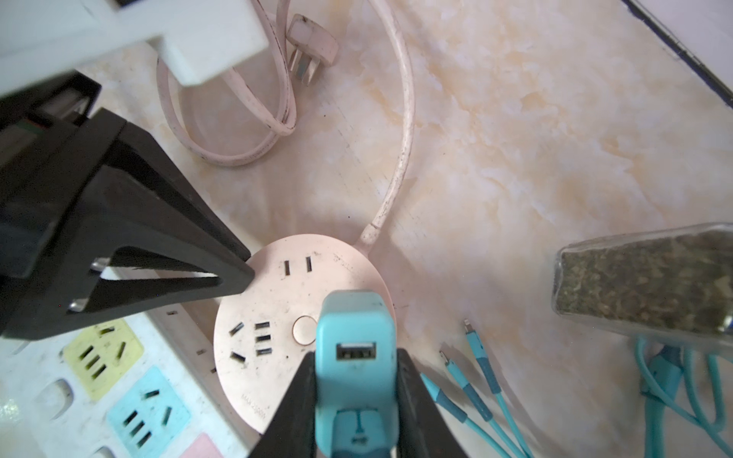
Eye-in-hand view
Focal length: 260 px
Question: Is the point at [111, 116] at less than 0.2 meters from the camera? Answer yes or no.
Answer: yes

Question: Under 0.058 meters from the camera, the point at [655, 236]? Answer yes or no.
Answer: no

Question: Let me know the depth of the point at [422, 400]. No need to be exact.
Answer: 0.07 meters

Question: What depth does the camera see the point at [430, 194] at? No need to be exact.
Answer: 0.18 meters

Question: Need depth of the point at [70, 60] from the camera. No need to be exact.
Answer: 0.06 meters

